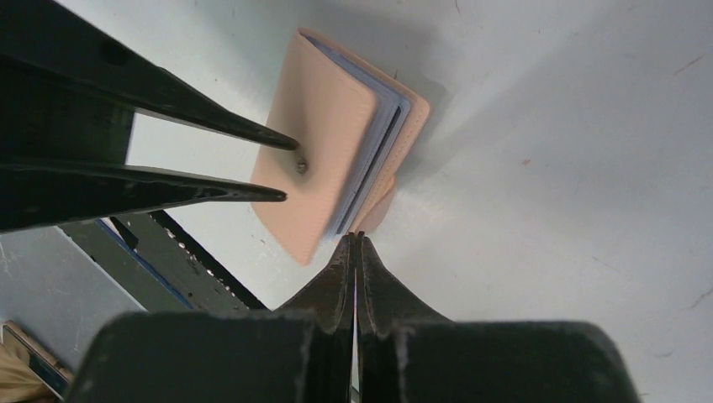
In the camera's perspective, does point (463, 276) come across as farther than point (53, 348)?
No

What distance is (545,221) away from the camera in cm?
18.2

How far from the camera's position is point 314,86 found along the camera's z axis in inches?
6.62

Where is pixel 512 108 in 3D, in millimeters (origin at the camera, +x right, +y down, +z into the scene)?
(70, -43, 166)

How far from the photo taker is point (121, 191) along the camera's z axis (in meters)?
0.123

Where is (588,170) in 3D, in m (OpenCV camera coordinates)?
(0.105, -0.014, 0.165)

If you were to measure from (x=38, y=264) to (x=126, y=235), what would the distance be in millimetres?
202

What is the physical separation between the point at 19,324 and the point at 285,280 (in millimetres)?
537

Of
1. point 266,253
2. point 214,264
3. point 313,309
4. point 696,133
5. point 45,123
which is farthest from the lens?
point 214,264

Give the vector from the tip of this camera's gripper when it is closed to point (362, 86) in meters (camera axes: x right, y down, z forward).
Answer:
(0.003, -0.066, 0.003)

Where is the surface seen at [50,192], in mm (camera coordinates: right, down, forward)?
(-92, -3, 107)

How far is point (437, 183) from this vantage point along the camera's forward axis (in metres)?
0.195

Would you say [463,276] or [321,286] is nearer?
[321,286]

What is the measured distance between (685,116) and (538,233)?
3.00 inches

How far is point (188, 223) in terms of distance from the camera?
29.3 centimetres

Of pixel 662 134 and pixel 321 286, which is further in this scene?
pixel 662 134

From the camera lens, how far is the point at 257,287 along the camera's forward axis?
292 millimetres

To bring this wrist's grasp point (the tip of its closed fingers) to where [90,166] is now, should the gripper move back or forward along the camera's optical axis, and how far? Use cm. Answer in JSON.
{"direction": "back", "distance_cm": 3.5}

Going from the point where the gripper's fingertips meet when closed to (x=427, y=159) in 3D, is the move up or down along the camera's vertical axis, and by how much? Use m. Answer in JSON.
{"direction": "up", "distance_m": 0.039}

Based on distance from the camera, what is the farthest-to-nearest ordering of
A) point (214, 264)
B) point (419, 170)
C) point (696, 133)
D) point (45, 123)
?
point (214, 264) → point (419, 170) → point (696, 133) → point (45, 123)

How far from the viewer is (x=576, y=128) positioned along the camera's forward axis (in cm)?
15.9

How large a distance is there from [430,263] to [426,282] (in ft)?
0.049

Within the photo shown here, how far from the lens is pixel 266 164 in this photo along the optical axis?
0.661 feet

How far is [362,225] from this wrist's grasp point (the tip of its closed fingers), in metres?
0.060

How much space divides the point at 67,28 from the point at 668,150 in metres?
0.220

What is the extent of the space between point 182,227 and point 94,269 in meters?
0.161

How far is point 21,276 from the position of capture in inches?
18.18
